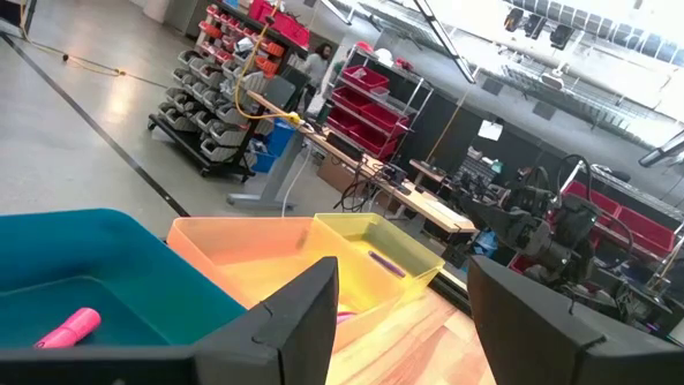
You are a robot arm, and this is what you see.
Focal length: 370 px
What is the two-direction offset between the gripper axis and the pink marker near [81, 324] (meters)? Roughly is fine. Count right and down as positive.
-0.22, +0.11
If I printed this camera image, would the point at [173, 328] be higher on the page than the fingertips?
no
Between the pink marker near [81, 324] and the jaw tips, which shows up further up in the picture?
the jaw tips
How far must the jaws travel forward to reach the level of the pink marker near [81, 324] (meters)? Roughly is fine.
0.12
